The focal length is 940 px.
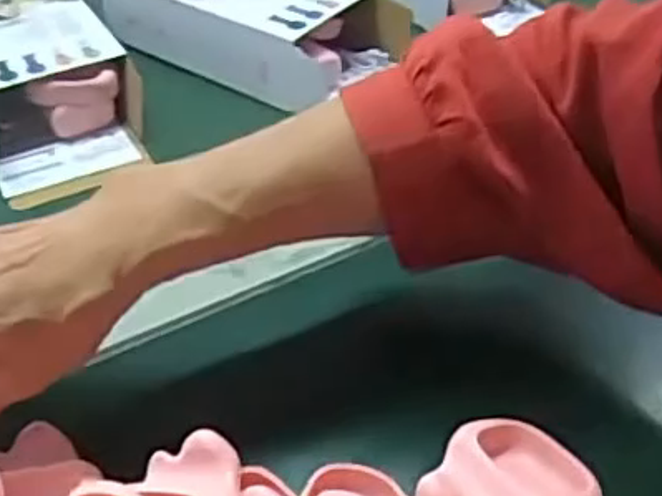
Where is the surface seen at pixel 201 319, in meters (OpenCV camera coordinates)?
(-0.066, 0.035, 0.476)

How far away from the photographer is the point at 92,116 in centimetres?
60.6

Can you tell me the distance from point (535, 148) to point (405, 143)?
0.166 ft

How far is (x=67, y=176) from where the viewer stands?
22.68 inches

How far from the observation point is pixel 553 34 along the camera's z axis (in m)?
0.401

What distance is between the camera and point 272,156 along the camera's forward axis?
392mm

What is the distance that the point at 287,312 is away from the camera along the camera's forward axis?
485 mm

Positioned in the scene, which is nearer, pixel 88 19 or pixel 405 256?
pixel 405 256

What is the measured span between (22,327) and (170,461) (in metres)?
0.081

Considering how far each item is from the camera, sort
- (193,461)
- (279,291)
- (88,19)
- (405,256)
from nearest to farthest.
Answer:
(193,461)
(405,256)
(279,291)
(88,19)

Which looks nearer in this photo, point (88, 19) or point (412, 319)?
point (412, 319)

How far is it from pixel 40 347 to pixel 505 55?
223 millimetres

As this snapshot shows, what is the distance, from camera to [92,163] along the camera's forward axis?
0.583 m

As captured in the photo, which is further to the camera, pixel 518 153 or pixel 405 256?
pixel 405 256

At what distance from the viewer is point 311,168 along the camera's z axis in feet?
1.283

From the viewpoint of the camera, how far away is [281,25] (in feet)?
2.053

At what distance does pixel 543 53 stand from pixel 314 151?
0.337 ft

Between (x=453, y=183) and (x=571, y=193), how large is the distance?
46 millimetres

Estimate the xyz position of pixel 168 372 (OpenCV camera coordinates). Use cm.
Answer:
(-7.8, 5.9, 45.2)

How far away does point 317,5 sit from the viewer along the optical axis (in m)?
0.643

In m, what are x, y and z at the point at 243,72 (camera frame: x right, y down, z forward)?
(-0.062, -0.123, 0.646)

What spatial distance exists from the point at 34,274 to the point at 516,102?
0.672 ft

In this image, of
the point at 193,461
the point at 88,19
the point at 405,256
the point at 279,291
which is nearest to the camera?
the point at 193,461
